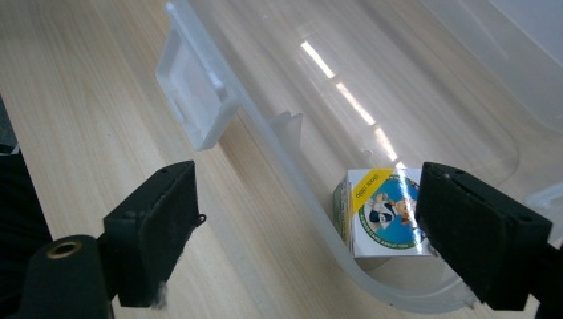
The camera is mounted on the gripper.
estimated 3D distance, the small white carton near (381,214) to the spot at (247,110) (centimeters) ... 14.2
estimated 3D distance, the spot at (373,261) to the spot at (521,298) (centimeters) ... 14.4
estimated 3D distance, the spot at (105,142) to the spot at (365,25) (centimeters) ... 25.2
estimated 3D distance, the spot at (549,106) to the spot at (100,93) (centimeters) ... 38.3
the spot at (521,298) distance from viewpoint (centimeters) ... 6.6
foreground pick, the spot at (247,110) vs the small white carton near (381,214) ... small white carton near (381,214)
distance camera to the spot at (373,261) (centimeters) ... 20.4
